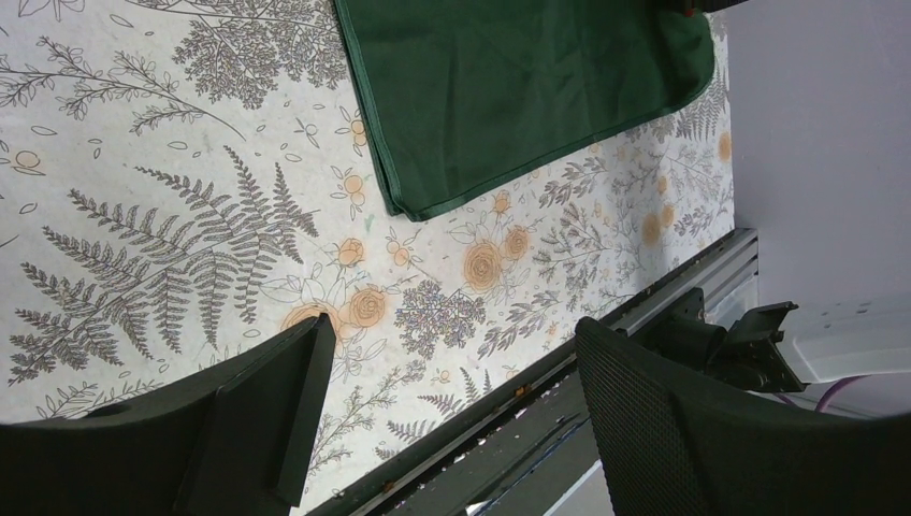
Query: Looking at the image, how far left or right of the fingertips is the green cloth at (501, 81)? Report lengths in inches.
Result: Right: 1.4 inches
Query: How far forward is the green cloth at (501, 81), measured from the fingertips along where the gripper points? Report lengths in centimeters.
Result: 26.5 centimeters
